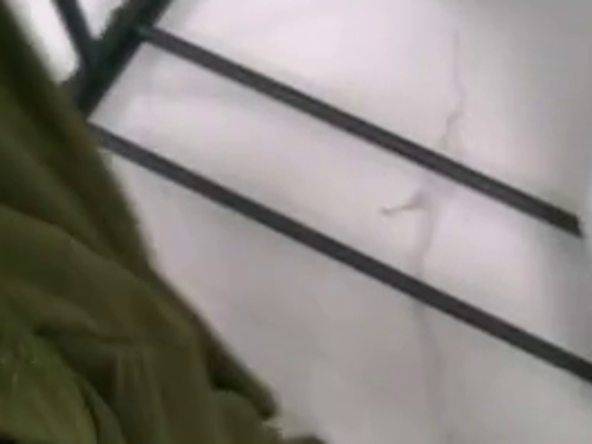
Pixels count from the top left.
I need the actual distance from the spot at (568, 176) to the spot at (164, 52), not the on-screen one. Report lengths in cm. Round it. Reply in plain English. From the spot at (568, 176) to the spot at (164, 52) it is 48 cm.
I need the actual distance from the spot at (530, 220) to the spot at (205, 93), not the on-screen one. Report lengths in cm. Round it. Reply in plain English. From the spot at (530, 220) to the spot at (205, 93) it is 39 cm.
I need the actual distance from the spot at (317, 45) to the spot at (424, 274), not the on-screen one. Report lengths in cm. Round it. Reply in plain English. From the spot at (317, 45) to the spot at (424, 274) it is 30 cm.
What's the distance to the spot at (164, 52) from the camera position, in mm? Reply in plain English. Relative to the camera, the spot at (164, 52) sits at a depth of 854 mm.
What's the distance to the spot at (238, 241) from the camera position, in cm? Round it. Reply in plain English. The depth of the spot at (238, 241) is 77 cm.
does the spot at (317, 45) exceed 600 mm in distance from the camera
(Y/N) Y
